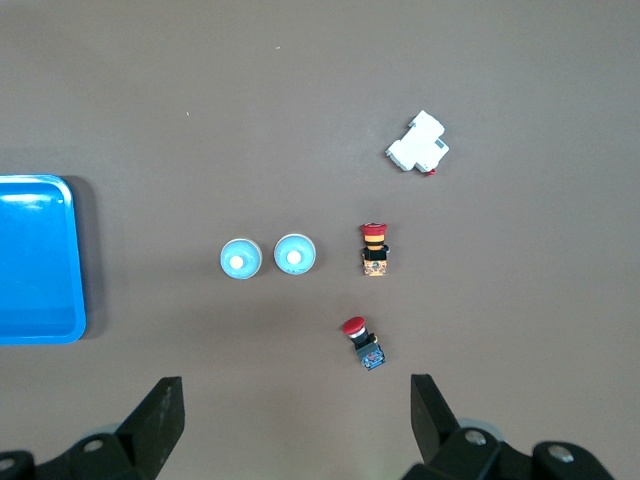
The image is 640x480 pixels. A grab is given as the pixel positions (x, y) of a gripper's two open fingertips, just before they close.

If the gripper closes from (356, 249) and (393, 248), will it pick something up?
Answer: Yes

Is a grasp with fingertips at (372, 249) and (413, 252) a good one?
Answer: No

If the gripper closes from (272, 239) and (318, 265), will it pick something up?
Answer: Yes

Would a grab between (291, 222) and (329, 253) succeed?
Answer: No

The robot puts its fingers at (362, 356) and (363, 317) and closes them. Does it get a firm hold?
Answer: No

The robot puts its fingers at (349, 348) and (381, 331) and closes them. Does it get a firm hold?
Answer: Yes

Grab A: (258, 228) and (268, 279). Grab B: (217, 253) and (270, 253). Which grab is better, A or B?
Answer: B

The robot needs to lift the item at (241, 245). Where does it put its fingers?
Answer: [[227, 235], [259, 277]]

